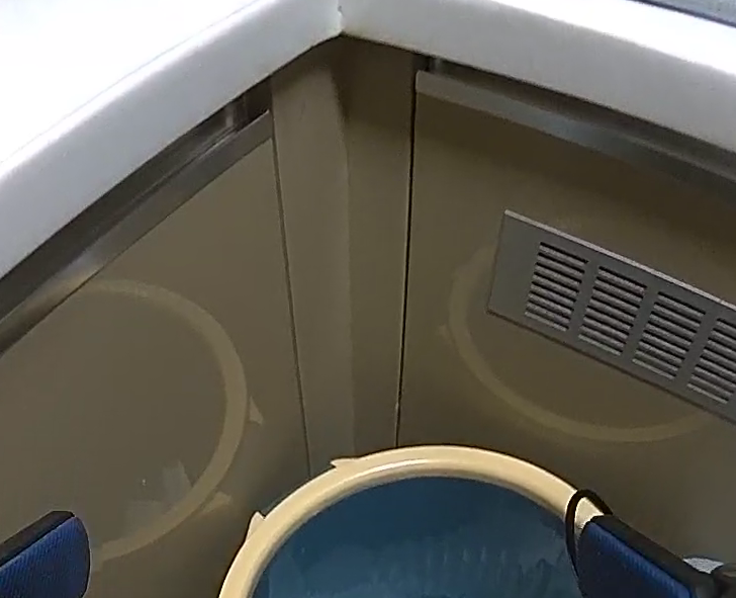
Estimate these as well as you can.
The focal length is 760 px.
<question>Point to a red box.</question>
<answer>I don't see a red box.</answer>
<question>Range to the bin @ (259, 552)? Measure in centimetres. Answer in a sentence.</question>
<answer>From the viewpoint of this photo, the bin @ (259, 552) is 51.1 cm away.</answer>
